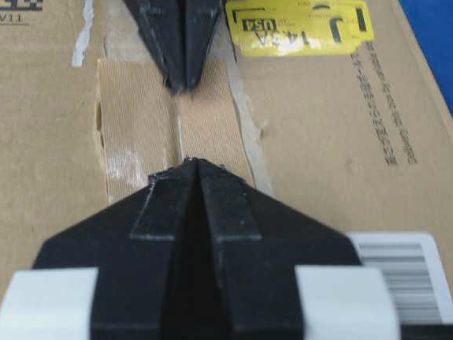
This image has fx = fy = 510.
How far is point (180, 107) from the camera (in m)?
0.183
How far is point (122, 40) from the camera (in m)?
0.196
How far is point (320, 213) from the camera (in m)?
0.169
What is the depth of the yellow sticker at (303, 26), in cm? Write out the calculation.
Actual span ≈ 6.3 cm
Endpoints: (229, 26), (372, 26)
Apparent span = 372 - 229 = 143 px
Depth = focal length · actual span / apparent span = 510 · 6.3 / 143 = 22.5 cm
